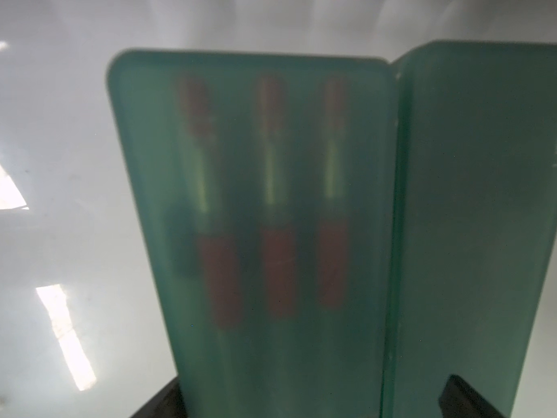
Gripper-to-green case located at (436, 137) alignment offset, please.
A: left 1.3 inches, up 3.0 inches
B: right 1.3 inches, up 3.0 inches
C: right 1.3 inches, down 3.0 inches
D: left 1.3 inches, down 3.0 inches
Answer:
B
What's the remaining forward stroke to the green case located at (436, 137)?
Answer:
0.6 inches
